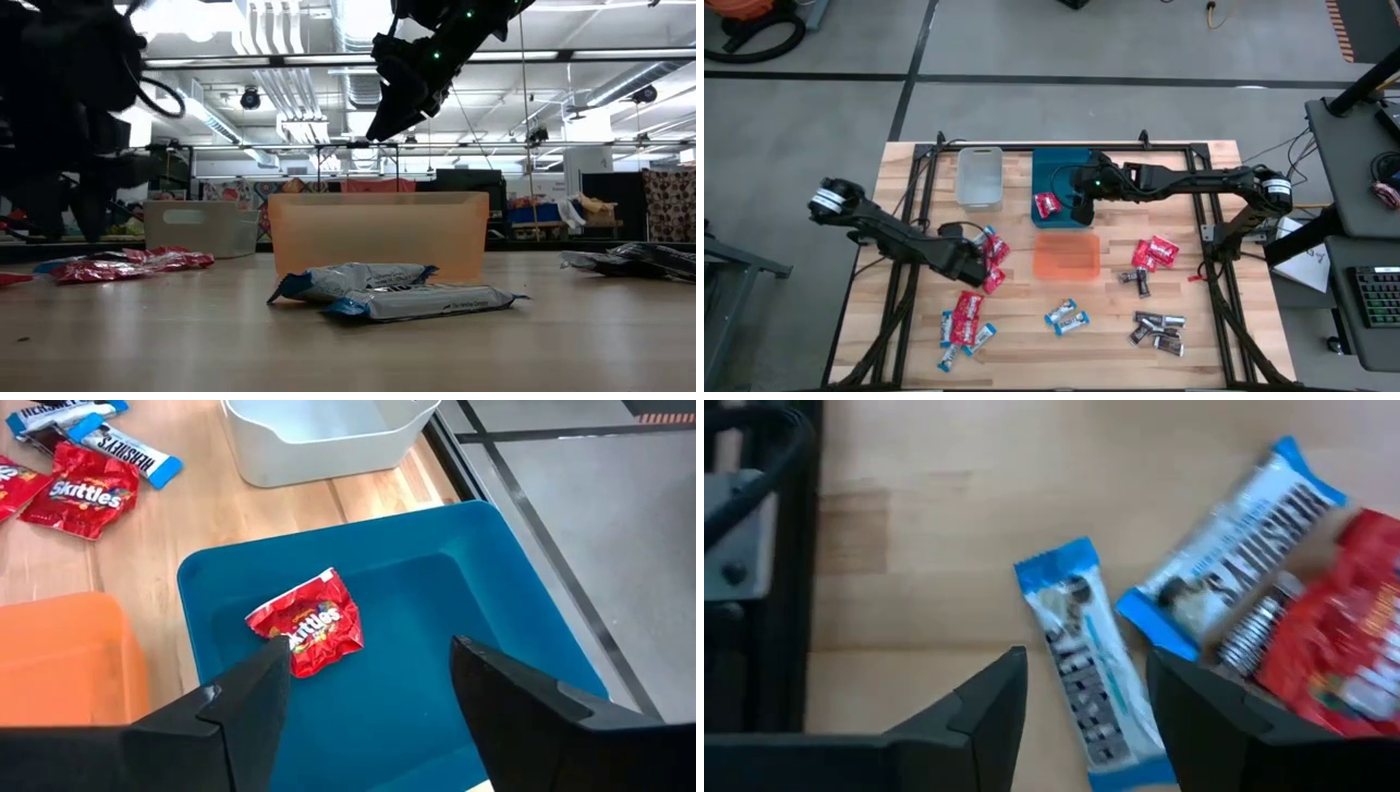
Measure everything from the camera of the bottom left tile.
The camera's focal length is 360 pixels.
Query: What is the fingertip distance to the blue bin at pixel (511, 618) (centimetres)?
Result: about 23.6cm
